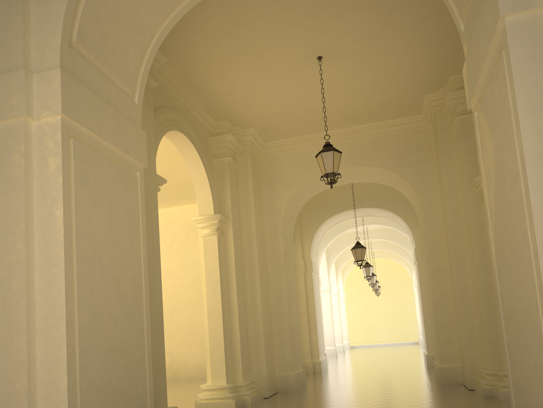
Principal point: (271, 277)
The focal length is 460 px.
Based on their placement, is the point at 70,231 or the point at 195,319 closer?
the point at 70,231

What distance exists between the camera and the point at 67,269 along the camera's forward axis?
13.0 ft

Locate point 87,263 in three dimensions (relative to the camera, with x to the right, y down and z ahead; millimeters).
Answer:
(-1683, -132, 4242)

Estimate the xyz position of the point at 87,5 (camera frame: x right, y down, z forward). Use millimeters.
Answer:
(-1753, -2594, 4417)

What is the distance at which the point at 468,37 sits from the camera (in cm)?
437

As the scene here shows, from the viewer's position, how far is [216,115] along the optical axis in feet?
35.3

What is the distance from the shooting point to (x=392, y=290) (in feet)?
122

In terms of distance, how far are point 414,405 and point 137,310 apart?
231 inches

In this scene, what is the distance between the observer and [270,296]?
12.3 meters

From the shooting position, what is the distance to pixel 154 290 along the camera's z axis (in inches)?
273

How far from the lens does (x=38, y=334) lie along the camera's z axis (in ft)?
12.9

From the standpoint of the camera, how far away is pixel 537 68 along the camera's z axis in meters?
3.13

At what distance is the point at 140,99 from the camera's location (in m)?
5.48

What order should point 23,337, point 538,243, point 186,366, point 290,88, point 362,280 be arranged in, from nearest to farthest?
point 538,243
point 23,337
point 290,88
point 186,366
point 362,280

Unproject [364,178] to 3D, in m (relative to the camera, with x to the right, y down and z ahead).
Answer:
(2.60, -2.78, 12.99)

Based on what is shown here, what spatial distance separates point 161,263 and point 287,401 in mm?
9797

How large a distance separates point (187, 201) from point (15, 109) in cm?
1371

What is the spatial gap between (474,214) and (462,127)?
1877 millimetres

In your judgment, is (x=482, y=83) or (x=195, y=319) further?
(x=195, y=319)

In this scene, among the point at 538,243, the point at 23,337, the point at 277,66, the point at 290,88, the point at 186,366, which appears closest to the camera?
the point at 538,243

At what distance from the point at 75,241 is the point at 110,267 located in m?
0.54

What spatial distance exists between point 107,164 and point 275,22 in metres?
4.58

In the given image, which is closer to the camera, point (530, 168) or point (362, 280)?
point (530, 168)
